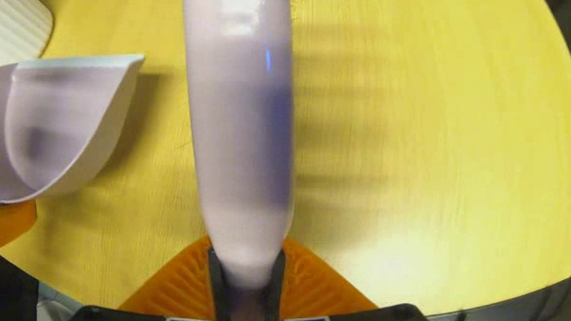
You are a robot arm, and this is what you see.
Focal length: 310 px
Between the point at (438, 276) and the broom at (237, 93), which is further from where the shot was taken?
The point at (438, 276)
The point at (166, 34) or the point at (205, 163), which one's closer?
The point at (205, 163)
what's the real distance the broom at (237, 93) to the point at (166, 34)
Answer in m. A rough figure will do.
Approx. 0.28 meters
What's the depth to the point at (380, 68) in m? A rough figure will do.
Approx. 0.27 meters
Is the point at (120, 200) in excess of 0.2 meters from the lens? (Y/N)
Y
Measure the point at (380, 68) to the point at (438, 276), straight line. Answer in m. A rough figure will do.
Approx. 0.23 meters
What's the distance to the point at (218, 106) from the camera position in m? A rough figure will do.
Approx. 0.09 meters
